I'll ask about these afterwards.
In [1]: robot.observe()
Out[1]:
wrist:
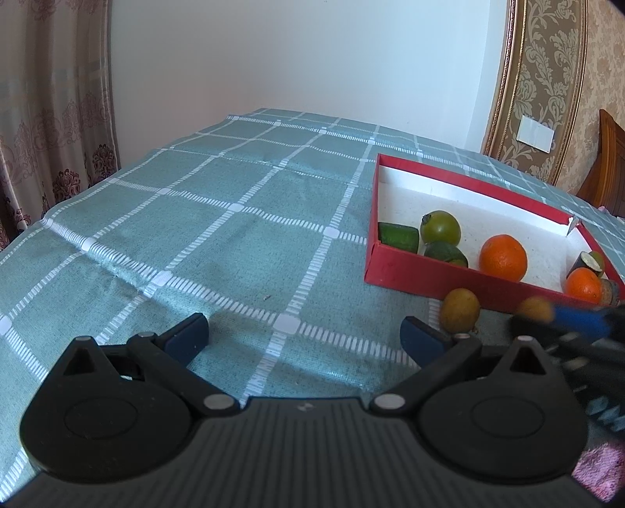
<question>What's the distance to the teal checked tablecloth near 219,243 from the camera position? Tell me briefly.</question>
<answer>0.219 metres.</answer>
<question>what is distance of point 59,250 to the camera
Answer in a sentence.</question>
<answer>That's 0.186 metres.</answer>
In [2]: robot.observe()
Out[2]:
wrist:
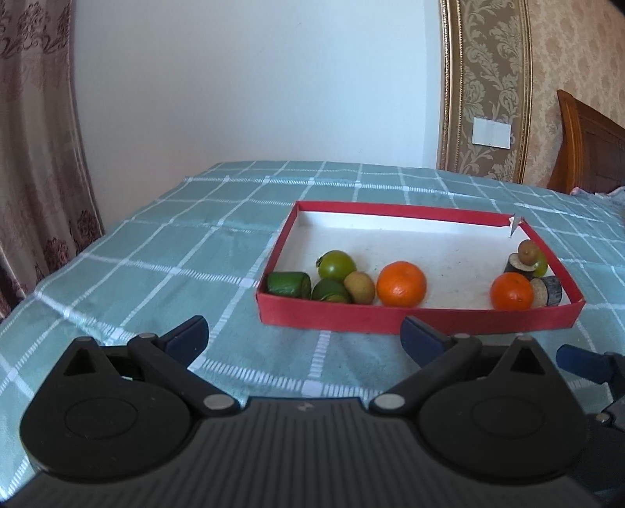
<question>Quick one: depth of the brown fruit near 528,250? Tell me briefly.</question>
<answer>About 0.229 metres.</answer>
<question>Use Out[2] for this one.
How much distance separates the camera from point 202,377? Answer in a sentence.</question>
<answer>That's 0.188 metres.</answer>
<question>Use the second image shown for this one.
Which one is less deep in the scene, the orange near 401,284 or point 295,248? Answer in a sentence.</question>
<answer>Pretty sure it's the orange near 401,284.</answer>
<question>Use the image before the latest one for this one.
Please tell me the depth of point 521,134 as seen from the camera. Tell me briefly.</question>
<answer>Roughly 0.701 metres.</answer>
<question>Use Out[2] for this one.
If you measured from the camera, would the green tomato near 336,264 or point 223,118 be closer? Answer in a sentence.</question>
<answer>I'd say the green tomato near 336,264.</answer>
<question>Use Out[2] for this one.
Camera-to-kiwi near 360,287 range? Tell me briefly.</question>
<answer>Looks like 0.235 metres.</answer>
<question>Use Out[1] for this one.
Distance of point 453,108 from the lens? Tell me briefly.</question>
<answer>0.766 metres, roughly.</answer>
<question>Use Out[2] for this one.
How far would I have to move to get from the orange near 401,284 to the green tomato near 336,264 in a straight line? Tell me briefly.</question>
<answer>Estimated: 0.061 metres.</answer>
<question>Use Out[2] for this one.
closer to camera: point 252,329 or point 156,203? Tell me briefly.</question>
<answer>Point 252,329.</answer>
